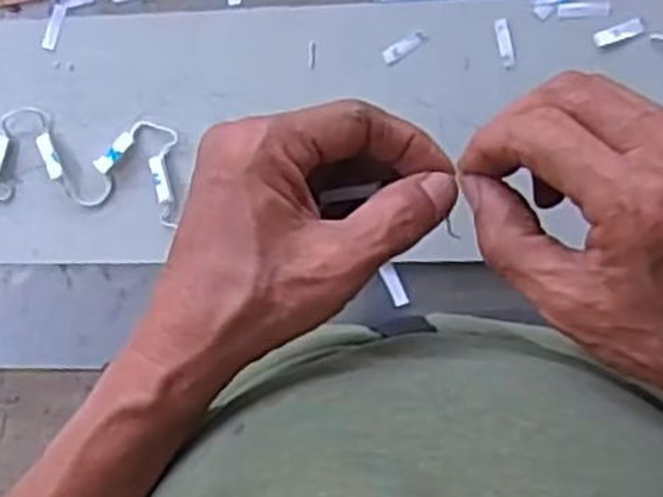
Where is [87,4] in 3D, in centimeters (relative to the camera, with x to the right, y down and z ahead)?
(-13.7, -13.6, 48.5)

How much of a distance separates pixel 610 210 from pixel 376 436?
10.4 centimetres

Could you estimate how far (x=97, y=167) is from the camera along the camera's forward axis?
0.483 meters

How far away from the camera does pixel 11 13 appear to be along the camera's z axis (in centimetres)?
48.8

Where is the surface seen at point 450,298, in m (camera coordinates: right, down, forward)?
(0.063, 0.027, 0.502)

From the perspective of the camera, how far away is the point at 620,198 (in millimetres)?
292

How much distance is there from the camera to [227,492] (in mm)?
294

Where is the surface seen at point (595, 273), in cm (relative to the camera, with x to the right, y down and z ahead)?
(8.7, 0.8, 31.5)

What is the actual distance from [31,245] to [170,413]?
220 mm

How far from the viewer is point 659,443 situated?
1.011 ft

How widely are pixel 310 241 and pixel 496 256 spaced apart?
2.72 inches

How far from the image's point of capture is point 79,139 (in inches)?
19.18

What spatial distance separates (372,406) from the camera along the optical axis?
1.007 feet

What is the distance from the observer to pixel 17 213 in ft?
1.625

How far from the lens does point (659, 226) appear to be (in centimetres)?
28.8
